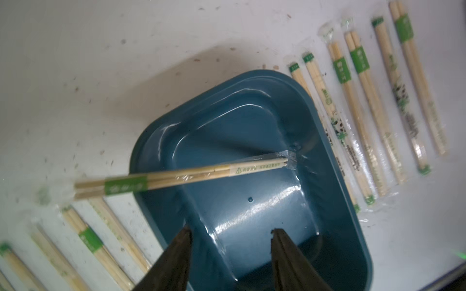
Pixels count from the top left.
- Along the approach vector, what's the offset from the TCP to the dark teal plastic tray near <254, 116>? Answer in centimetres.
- about 12.3 cm
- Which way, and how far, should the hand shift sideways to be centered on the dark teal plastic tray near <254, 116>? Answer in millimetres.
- 27 mm to the right
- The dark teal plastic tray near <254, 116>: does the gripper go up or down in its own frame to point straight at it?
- up
